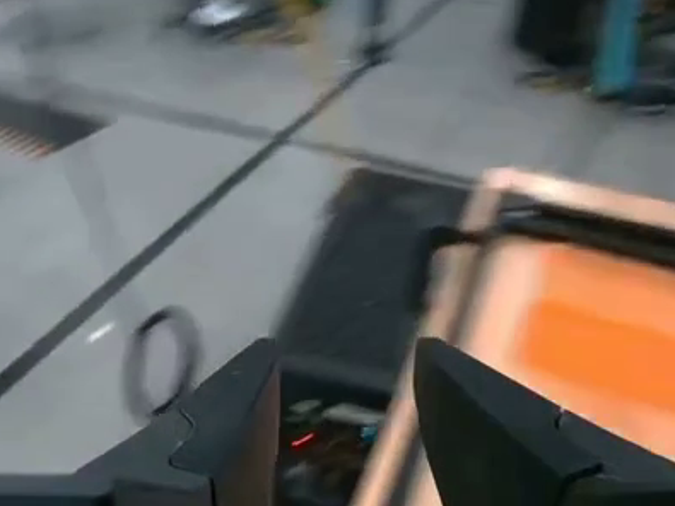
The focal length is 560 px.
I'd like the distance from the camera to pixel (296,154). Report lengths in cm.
It's 266.9 cm away.
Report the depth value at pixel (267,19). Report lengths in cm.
The depth is 430.6 cm.
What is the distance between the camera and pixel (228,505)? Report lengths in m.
Close to 0.059 m.
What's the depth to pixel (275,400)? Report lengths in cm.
About 9.3 cm from the camera.
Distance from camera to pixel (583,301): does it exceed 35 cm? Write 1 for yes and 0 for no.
1
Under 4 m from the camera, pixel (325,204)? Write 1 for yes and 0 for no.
1
